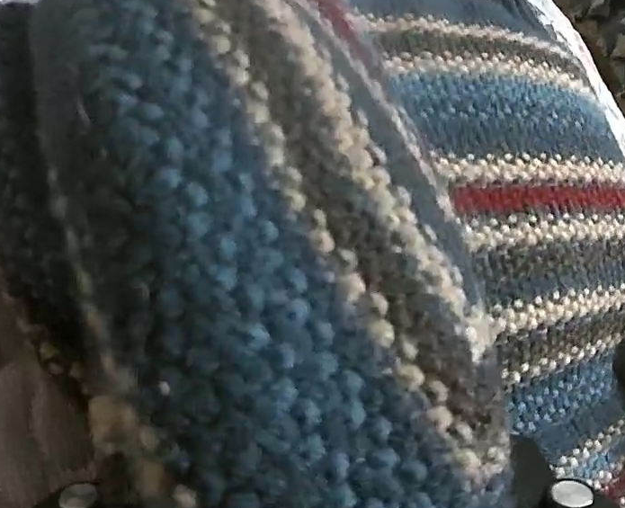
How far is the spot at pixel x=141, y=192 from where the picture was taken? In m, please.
around 0.068 m
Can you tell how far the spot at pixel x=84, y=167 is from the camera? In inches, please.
around 2.8 in
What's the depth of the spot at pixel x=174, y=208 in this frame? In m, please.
around 0.068 m
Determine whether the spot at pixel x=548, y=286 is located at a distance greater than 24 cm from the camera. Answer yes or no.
no
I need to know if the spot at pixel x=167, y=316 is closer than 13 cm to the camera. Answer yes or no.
yes
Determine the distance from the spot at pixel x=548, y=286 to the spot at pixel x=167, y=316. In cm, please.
around 11.2 cm
